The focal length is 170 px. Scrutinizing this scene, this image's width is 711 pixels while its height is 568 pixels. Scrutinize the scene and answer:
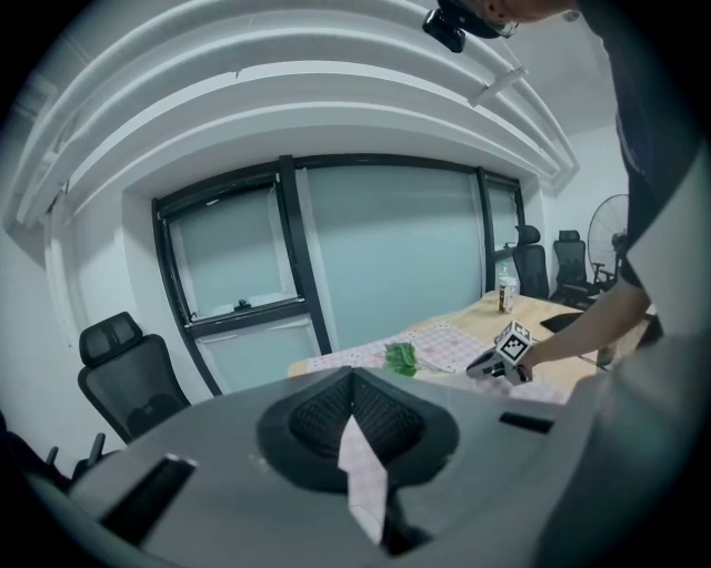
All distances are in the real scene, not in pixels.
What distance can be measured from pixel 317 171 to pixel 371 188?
37.0cm

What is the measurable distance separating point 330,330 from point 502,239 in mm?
2028

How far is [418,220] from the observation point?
1158 mm

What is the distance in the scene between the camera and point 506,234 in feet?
4.896

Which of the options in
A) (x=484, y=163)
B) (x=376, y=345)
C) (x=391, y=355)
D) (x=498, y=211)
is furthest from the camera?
(x=498, y=211)

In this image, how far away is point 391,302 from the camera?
1211 millimetres

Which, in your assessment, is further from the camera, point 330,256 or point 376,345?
point 330,256

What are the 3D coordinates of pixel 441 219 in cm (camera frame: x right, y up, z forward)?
(70.0, 52.3, 121.2)

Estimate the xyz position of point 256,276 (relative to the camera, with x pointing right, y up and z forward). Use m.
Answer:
(-0.610, 0.044, 0.950)

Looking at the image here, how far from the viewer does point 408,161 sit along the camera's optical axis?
101.6 centimetres

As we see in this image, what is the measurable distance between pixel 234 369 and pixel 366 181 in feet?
5.278

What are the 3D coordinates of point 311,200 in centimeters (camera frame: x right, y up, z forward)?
(-26.4, 51.5, 94.9)

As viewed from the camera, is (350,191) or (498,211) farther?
(498,211)

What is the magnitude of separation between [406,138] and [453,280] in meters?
1.153

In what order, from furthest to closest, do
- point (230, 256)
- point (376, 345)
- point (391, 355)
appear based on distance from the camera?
point (230, 256)
point (376, 345)
point (391, 355)

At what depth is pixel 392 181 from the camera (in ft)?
3.471

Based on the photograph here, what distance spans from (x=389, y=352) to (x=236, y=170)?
1227mm

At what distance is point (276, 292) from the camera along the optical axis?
100.1cm

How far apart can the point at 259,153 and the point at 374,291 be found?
1.092 m

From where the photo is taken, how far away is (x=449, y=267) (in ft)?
4.301

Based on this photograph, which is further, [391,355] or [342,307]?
[342,307]

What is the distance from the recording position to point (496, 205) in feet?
4.539

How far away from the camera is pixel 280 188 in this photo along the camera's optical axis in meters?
0.830
